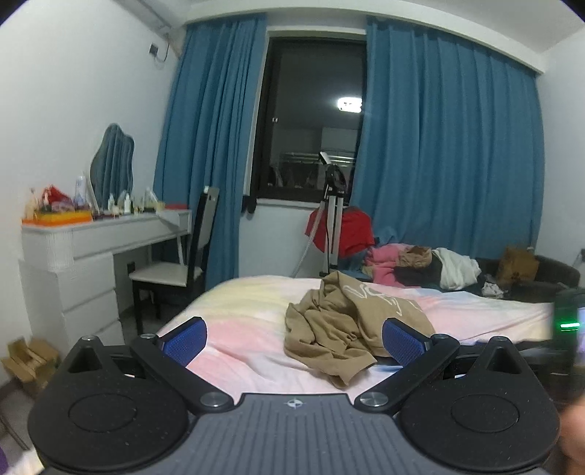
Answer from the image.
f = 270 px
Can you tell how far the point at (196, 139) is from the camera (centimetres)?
176
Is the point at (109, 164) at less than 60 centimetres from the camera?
nope
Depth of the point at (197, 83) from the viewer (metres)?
1.68
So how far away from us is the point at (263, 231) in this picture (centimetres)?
192
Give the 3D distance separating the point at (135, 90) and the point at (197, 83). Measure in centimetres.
53
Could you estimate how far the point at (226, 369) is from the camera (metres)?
0.38
